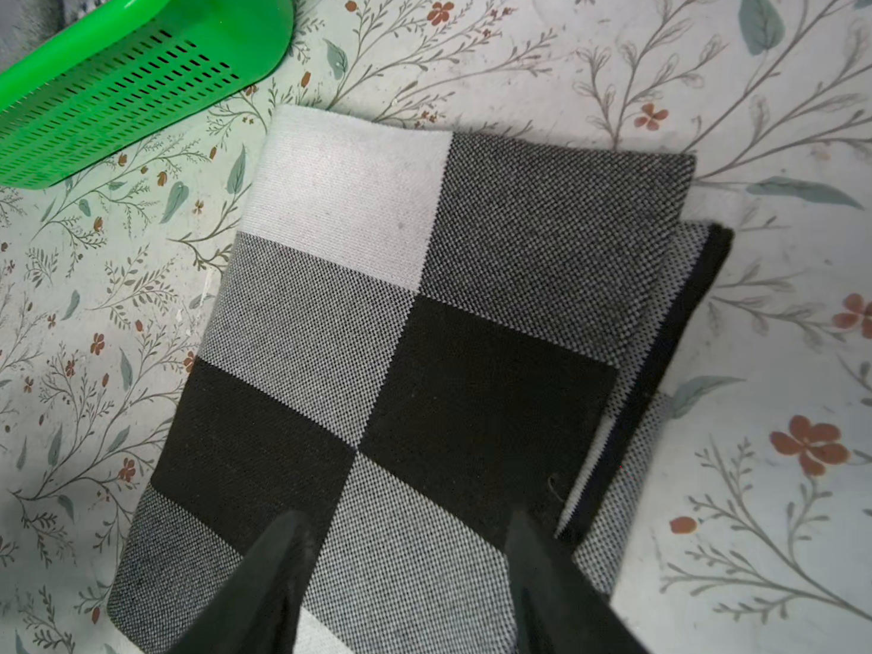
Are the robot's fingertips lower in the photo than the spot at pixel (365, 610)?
No.
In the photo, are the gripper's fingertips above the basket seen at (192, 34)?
No.
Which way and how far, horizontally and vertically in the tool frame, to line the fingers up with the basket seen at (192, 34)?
125 mm to the left; 117 mm up.
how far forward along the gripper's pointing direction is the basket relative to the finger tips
About 199 mm.
